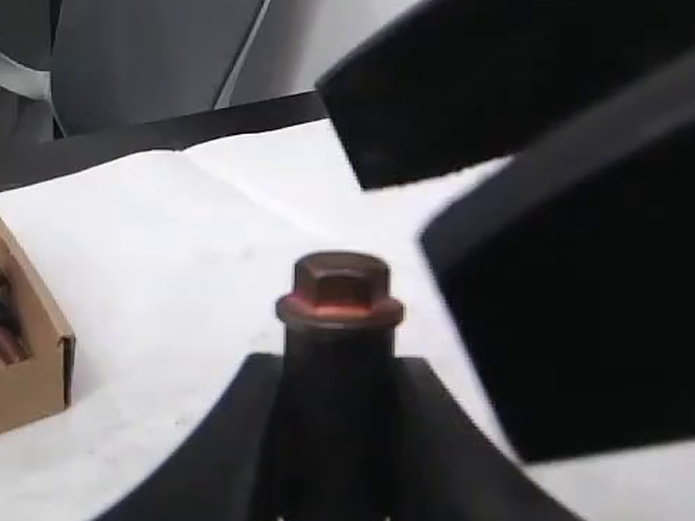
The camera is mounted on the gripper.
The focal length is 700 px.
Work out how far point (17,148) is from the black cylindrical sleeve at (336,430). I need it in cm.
51.6 centimetres
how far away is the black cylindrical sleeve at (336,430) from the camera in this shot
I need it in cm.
10.5 centimetres
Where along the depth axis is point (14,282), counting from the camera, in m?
0.350 metres
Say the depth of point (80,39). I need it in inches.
41.8 inches
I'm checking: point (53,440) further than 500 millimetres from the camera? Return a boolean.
false
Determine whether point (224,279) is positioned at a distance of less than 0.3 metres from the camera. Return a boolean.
false
